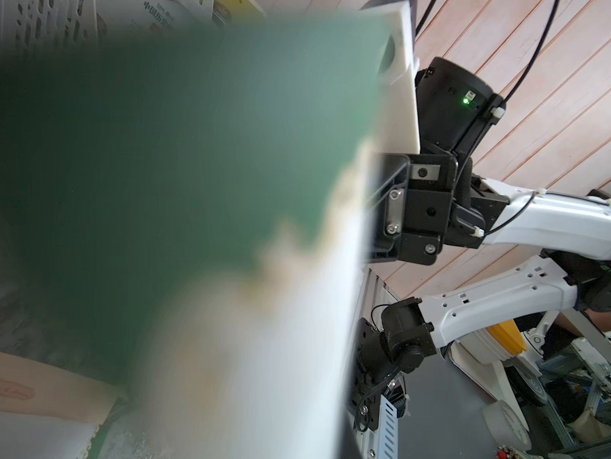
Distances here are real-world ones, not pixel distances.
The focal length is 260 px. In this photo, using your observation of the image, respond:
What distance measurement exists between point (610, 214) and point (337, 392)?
0.41m

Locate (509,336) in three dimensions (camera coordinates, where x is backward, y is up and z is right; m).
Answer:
(-0.677, -0.278, 0.566)

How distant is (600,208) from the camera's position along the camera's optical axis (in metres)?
0.28

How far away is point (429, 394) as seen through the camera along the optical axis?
526 mm

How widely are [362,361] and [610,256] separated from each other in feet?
1.18

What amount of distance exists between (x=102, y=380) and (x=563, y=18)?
85.5cm

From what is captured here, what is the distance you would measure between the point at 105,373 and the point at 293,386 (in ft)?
0.68

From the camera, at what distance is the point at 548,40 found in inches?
18.70

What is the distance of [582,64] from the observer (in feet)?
1.54

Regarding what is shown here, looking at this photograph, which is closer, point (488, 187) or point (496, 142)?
point (488, 187)

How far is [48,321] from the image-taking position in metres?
0.25

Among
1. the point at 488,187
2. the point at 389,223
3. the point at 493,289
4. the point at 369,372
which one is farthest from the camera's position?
the point at 369,372

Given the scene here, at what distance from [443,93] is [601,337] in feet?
2.26

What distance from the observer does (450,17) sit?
0.52m

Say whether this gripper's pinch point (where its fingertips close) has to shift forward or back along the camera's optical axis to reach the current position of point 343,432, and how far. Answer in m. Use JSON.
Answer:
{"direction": "back", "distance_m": 0.030}

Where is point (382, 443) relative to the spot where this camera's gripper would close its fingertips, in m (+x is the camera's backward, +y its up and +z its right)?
(-0.287, -0.253, 0.114)

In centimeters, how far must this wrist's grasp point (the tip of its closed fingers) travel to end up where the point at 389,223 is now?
11.1

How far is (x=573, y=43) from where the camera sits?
1.523 ft

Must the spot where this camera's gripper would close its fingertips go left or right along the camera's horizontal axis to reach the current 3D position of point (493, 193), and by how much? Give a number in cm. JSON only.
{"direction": "right", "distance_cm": 19.6}

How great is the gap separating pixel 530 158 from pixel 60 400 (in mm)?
803

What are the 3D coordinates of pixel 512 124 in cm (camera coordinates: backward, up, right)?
(-53.2, 20.8, 44.3)

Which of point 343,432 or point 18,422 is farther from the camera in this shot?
point 18,422

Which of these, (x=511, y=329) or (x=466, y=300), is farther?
(x=511, y=329)

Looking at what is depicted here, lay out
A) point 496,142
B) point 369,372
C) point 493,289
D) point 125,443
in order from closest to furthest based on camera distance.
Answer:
point 125,443, point 493,289, point 369,372, point 496,142

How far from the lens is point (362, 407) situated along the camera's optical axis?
399 mm

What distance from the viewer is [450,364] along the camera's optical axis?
2.166 ft

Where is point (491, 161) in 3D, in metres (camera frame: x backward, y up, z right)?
(-0.564, 0.144, 0.422)
